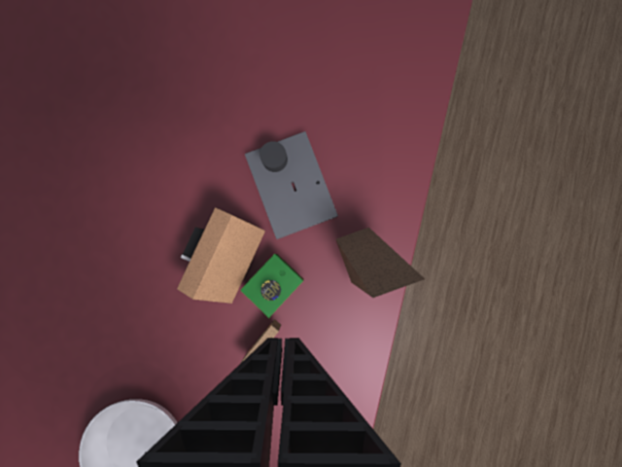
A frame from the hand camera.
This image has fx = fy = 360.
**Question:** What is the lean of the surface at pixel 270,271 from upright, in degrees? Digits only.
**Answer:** 90

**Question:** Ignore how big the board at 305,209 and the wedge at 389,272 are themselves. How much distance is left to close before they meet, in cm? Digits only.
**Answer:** 3.0

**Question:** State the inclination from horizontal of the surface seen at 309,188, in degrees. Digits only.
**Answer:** 0

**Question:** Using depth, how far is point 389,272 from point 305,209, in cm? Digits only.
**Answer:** 18.4

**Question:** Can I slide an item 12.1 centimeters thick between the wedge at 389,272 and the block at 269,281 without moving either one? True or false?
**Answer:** false

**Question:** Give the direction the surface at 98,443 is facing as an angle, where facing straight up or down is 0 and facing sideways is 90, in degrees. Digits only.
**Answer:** 48

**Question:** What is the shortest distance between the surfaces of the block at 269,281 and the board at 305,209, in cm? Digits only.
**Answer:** 2.0

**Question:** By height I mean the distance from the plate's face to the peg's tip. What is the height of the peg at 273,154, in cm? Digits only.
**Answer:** 2.6

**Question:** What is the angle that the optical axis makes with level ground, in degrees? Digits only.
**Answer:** 87

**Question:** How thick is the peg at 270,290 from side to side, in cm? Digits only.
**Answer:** 2.6

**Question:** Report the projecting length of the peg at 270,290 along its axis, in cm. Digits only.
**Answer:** 0.7

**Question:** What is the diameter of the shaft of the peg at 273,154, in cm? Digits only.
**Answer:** 3.7

